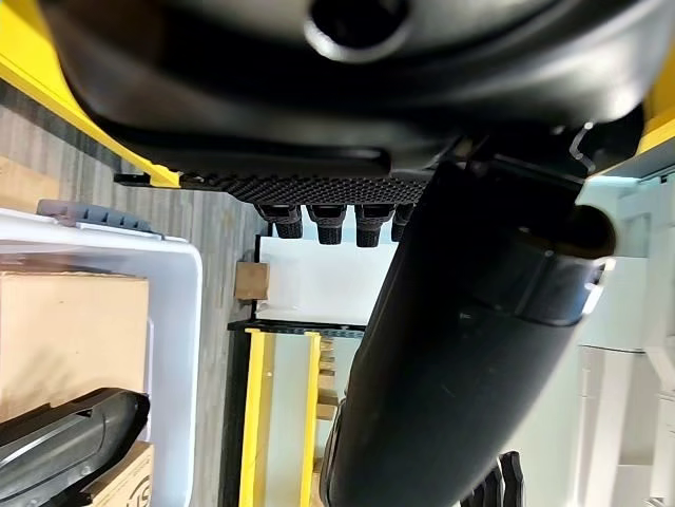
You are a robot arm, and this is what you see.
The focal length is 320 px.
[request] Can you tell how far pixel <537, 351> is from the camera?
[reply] ~5.6 cm
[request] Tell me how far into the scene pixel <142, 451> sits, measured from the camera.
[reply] ~48.8 cm
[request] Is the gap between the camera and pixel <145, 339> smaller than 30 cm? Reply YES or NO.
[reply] NO
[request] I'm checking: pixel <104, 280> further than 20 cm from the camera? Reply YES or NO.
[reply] YES
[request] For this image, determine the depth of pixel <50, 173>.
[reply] ~72.3 cm
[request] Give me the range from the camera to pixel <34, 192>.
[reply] ~53.1 cm
